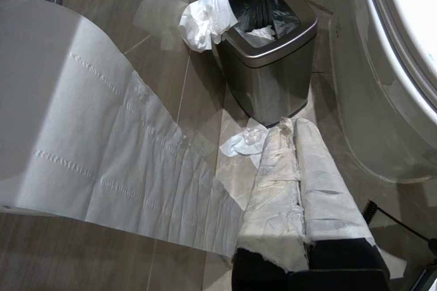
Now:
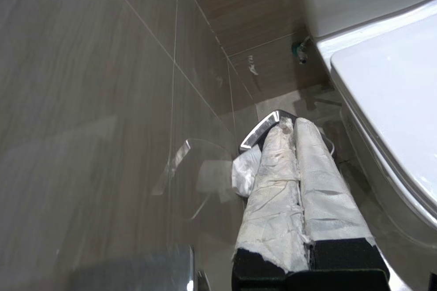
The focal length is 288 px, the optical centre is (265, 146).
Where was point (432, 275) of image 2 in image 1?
[369, 202]
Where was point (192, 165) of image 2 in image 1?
out of view
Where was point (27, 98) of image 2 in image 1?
out of view
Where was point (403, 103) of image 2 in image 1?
out of view
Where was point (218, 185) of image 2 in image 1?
[158, 4]
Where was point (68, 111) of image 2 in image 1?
out of view
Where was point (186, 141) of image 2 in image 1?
out of view
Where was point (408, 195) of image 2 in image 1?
[395, 64]
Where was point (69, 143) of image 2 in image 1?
out of view
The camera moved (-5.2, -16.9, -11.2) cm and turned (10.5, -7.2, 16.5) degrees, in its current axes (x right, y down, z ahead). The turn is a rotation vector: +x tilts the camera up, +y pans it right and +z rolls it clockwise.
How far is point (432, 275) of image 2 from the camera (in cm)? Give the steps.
Same point in image 1: (369, 202)
Lens distortion: small
With the camera's turn undone = (369, 202) rotated by (-10.5, 7.2, -16.5) degrees = (439, 222)
Shift in y = 222 - 275 = -53 px
Pixels from centre = 222 - 146 = 76 px
Depth = (focal length * move down - pixels from centre * move ahead) / shift = (288 * (-16.9) - 76 * (-11.2)) / (-53) = (-4867.2 - (-851.2)) / (-53) = -4016 / (-53) = 75.8 cm
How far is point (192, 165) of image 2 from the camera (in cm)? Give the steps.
Same point in image 1: out of view, so can't triangulate
Depth by eye: about 50.5 cm
